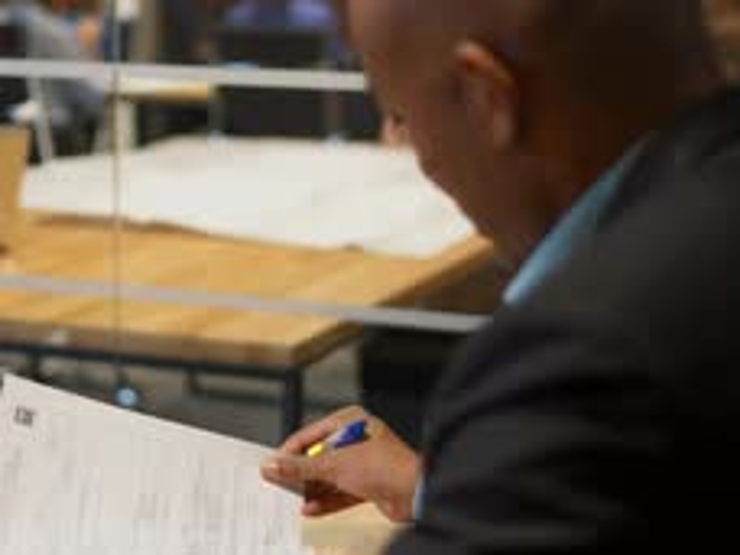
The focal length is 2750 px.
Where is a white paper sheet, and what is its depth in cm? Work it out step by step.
Location: (261, 193)
Endpoints: (27, 176), (468, 222)
Size in pixels = sqrt((468 - 27)**2 + (222 - 176)**2) = 443 px
Actual size ~ 57.8 cm
Depth = focal length * actual size / size in pixels = 2750 * 57.8 / 443 = 358.8 cm
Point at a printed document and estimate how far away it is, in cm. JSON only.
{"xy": [124, 524], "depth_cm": 216.6}
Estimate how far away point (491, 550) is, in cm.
167.2
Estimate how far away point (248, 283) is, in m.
3.381
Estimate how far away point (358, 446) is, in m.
2.272
